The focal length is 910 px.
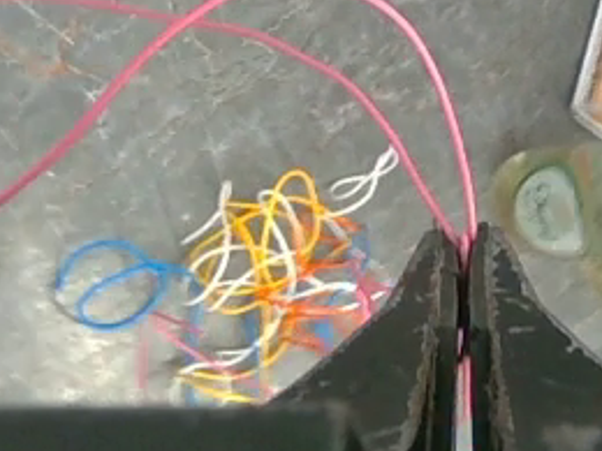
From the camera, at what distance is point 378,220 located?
49.4 centimetres

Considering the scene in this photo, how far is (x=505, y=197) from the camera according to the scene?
50.9 cm

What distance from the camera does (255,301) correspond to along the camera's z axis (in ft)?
1.504

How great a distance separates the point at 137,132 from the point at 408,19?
167mm

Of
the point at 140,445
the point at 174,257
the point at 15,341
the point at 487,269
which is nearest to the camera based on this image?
the point at 140,445

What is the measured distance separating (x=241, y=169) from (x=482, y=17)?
0.182 meters

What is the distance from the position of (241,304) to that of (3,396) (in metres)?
0.109

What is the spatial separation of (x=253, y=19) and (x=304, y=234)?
0.363ft

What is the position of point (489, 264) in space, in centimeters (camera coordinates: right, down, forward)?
(2.5, 0.5, 12.1)

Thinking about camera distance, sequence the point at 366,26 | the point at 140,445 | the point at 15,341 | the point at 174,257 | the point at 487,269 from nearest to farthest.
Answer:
the point at 140,445
the point at 487,269
the point at 15,341
the point at 174,257
the point at 366,26

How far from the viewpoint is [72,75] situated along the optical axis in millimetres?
412

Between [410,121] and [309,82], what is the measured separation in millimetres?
67

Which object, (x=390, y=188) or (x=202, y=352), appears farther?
(x=390, y=188)

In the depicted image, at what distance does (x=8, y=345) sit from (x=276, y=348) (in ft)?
0.404

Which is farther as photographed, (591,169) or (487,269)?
(591,169)

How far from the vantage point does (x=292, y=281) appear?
1.534ft

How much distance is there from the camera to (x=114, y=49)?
1.382 feet

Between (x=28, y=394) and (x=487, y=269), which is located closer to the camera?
(x=487, y=269)

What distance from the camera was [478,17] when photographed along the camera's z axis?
1.728 feet

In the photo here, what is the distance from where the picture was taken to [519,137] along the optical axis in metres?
0.545

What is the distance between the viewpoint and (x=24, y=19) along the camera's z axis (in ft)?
1.318

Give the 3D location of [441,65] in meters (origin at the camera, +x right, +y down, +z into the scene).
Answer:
(0.080, -0.092, 0.513)

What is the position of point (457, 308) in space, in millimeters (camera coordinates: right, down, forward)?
(19, 10, 111)
